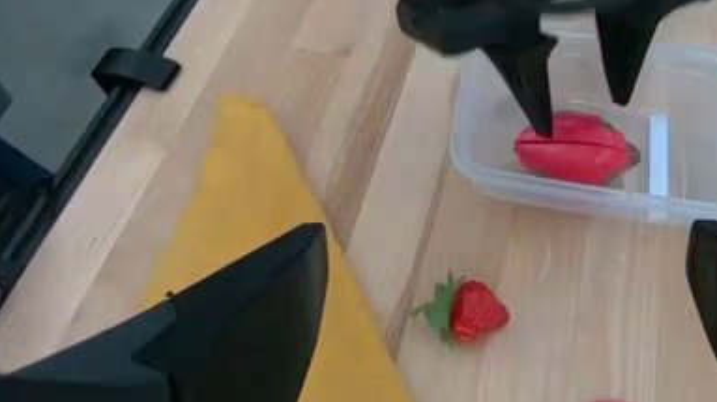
<question>If the picture were reflected across its vertical centre line, is the strawberry at (465, 311) then to the left or right of the red toy fruit at (588, 152)?</question>
<answer>Right.</answer>
<question>If the column index for the red toy fruit at (588, 152) were accidentally copied from the strawberry at (465, 311), would it be too small or too large, with columns numbered left to right?</question>
<answer>Too small.</answer>
